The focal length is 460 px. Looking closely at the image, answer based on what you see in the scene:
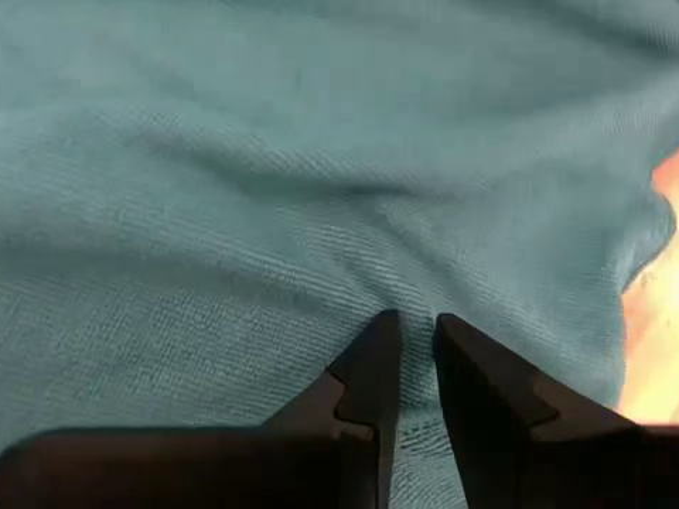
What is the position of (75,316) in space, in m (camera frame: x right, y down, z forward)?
(-0.054, 0.013, 0.099)

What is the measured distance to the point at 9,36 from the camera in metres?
0.10

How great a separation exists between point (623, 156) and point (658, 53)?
0.171ft

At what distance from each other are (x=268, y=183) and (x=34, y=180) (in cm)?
4.7

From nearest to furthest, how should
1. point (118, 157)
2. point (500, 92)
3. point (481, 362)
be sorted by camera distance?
1. point (481, 362)
2. point (118, 157)
3. point (500, 92)

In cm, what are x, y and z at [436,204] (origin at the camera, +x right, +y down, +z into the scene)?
(2.7, -1.4, 12.7)

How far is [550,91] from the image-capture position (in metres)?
0.15

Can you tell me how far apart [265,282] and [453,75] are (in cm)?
9.0

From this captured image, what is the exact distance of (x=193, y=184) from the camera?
109 millimetres

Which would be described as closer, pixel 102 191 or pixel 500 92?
pixel 102 191

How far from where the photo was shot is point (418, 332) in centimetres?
11.5

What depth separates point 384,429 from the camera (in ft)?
0.22

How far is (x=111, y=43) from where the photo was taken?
0.11 metres

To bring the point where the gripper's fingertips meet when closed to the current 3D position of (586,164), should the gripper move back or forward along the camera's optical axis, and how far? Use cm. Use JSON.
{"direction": "forward", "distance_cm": 4.0}

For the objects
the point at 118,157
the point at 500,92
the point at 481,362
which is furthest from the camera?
the point at 500,92

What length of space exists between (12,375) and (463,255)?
10.5 cm

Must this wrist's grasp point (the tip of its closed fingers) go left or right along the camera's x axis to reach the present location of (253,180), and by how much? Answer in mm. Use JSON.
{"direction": "left", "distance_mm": 40}

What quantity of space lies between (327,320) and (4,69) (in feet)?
0.29

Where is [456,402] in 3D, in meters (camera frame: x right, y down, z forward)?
(0.022, 0.028, 0.086)

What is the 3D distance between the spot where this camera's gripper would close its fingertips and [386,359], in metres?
0.03

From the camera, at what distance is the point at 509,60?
151 mm

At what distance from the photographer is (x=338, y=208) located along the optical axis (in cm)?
11.8

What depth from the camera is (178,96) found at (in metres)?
0.11

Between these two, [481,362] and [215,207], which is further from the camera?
[215,207]

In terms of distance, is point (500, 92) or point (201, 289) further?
point (500, 92)

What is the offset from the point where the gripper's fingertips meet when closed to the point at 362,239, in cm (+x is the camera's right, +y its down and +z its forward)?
(-1.3, -2.4, 0.9)

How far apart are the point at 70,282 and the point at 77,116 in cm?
3.5
